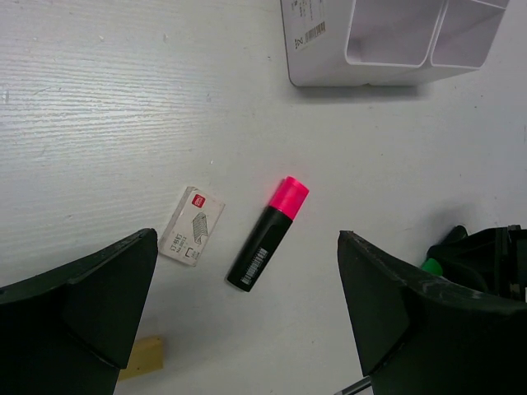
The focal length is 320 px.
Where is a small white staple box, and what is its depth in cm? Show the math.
Position in the image: (191, 236)
Endpoints: (173, 259), (206, 193)
Apparent size = sqrt((206 - 173)^2 + (259 - 193)^2) = 74 px
Physical size: about 5.5 cm
Depth = focal length * physical size / apparent size = 320 * 5.5 / 74 = 23.8 cm
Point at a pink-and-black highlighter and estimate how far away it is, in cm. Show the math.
Position in the image: (268, 245)
Endpoints: (237, 286), (298, 181)
Apparent size = sqrt((298 - 237)^2 + (286 - 181)^2) = 121 px
Physical size: about 10.4 cm
Depth = focal length * physical size / apparent size = 320 * 10.4 / 121 = 27.5 cm
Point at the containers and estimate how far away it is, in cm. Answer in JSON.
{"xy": [329, 70], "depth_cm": 25.3}
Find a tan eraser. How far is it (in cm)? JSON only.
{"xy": [144, 355], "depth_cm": 23.3}
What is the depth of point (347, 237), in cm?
13.4
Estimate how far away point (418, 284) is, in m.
0.08
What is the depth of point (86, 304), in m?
0.09
